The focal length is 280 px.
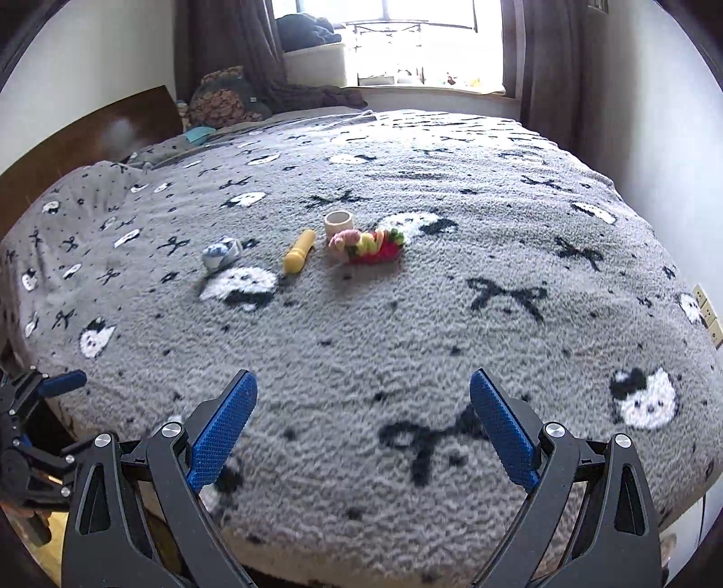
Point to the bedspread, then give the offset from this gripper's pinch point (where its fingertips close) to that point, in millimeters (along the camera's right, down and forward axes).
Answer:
(406, 339), offset (34, -5, 77)

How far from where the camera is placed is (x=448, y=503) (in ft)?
0.39

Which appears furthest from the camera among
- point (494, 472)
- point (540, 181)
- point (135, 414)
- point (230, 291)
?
point (540, 181)

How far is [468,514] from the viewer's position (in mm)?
113

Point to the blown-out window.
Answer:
[424, 49]

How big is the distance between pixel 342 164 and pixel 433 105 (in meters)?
1.22

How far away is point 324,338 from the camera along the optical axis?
0.720ft

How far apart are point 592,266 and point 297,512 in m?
0.38

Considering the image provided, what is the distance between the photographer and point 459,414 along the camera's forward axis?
0.16m

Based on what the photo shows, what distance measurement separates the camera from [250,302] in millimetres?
259

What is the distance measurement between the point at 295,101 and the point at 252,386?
171.9 centimetres

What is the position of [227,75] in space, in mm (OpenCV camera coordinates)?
(-825, -1377, 1164)

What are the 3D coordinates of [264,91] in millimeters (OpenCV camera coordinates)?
(-575, -1233, 1261)

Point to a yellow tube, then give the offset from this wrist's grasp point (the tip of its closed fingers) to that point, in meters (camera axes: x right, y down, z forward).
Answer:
(298, 251), offset (-0.066, -0.084, 0.156)

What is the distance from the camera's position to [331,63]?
121.2 centimetres

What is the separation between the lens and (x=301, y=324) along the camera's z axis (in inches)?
9.20

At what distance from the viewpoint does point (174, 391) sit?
0.18 meters

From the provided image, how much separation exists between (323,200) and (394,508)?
15.33 inches

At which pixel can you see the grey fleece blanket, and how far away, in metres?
(361, 343), 0.210 metres

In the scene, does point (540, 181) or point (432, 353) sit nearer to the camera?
point (432, 353)

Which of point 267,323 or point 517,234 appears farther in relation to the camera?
point 517,234
